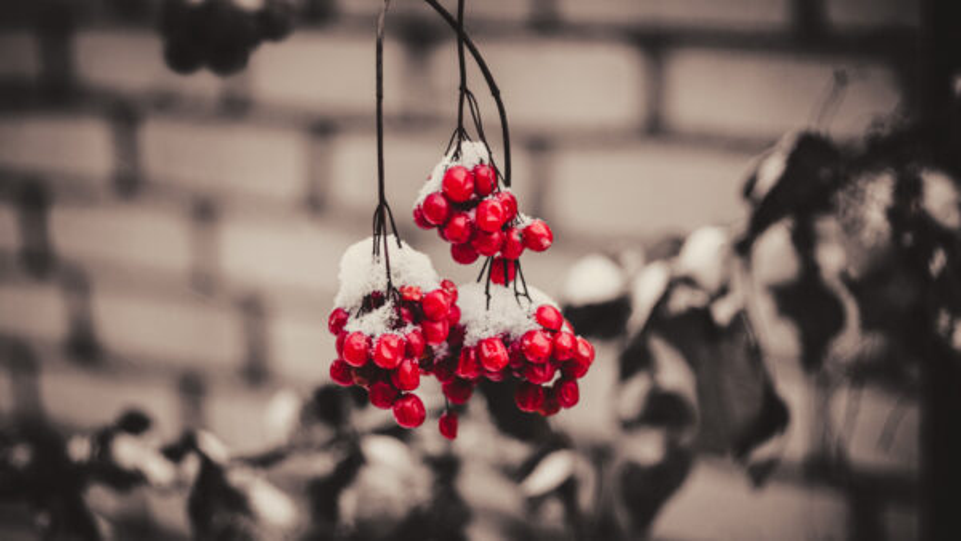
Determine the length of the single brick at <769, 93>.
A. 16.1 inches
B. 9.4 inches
B
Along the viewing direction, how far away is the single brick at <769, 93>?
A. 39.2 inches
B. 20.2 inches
A
